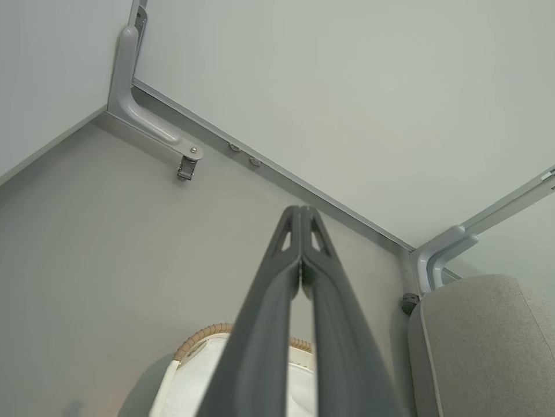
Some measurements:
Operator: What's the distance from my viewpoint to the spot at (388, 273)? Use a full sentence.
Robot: The range from the camera to the spot at (388, 273) is 0.86 m.
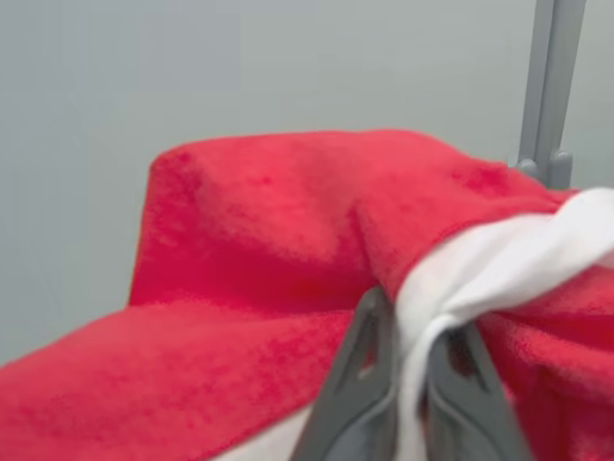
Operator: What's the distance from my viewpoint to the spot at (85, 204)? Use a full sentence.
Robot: The range from the camera to the spot at (85, 204) is 0.59 m.
